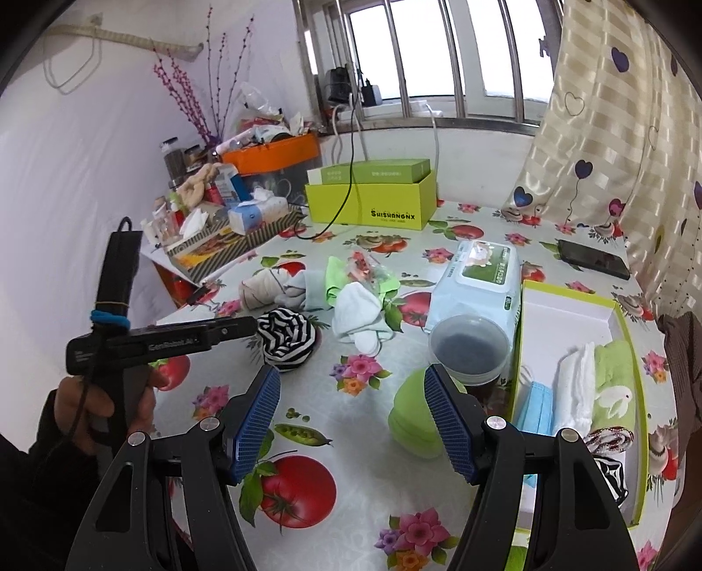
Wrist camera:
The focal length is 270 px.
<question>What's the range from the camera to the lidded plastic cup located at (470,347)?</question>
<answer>20.1 centimetres.</answer>
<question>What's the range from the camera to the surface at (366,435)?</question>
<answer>21.5 centimetres.</answer>
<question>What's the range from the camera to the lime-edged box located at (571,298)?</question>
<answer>26.3 centimetres.</answer>
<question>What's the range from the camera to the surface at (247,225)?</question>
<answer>61.0 centimetres.</answer>
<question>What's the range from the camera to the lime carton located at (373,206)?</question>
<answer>53.4 centimetres.</answer>
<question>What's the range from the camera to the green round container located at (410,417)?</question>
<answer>16.3 centimetres.</answer>
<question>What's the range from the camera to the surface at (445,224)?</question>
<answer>52.9 centimetres.</answer>
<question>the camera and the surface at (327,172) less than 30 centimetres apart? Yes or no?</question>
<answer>No.</answer>
